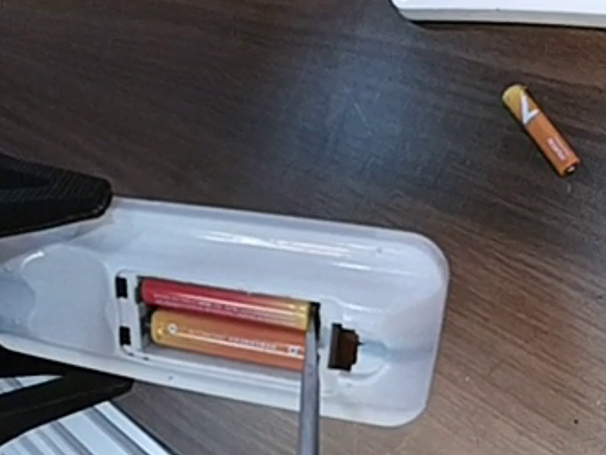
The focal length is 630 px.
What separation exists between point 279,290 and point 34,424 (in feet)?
0.272

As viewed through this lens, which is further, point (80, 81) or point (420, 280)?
point (80, 81)

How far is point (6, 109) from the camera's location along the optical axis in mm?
449

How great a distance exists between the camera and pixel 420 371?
0.140 m

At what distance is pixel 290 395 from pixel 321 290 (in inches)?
1.11

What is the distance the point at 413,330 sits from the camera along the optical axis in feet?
0.446

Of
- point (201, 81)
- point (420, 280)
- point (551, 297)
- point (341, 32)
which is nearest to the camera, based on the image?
point (420, 280)

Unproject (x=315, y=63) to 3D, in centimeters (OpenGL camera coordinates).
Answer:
(0.7, 8.4, -31.4)

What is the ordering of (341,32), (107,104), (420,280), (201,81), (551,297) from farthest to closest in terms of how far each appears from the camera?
(107,104) → (201,81) → (341,32) → (551,297) → (420,280)

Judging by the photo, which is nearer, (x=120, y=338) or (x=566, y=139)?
(x=120, y=338)

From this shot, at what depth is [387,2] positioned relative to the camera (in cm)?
29.7

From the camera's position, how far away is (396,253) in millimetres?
135

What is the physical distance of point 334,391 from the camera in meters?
0.145

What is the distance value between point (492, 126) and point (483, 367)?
10.5 centimetres

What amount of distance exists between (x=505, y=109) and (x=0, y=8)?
42.9 cm

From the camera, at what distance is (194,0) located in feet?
1.184

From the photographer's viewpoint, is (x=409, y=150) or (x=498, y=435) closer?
(x=498, y=435)

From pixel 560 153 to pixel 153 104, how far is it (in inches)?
9.26

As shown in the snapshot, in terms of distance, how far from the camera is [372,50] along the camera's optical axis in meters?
0.298

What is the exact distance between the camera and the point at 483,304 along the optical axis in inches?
10.21

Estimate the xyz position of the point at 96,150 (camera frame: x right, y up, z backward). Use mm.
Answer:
(-132, 52, -388)

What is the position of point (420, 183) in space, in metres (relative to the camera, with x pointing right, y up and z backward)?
(0.053, 0.020, -0.280)

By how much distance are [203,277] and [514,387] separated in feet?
0.539
